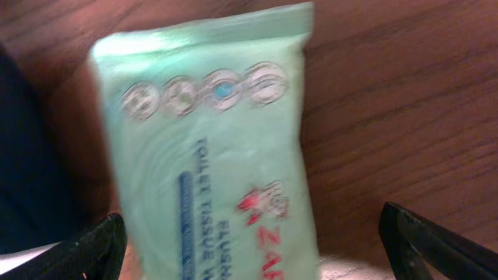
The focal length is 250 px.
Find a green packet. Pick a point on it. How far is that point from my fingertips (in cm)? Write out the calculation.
Where the fingertips would meet: pixel (246, 231), depth ≈ 9.5 cm
Green packet: pixel (199, 80), depth ≈ 10.6 cm
Ahead = object depth − fingertip depth = 10.6 − 9.5 = 1.1 cm
Right of the fingertips ≈ -2.0 cm
Down from the fingertips ≈ -5.9 cm
Straight-line distance = √(ahead² + right² + down²) = √(1.1² + (-2.0)² + (-5.9)²) = 6.3 cm
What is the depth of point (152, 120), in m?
0.108
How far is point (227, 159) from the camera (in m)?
0.104
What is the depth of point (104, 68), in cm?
11.7
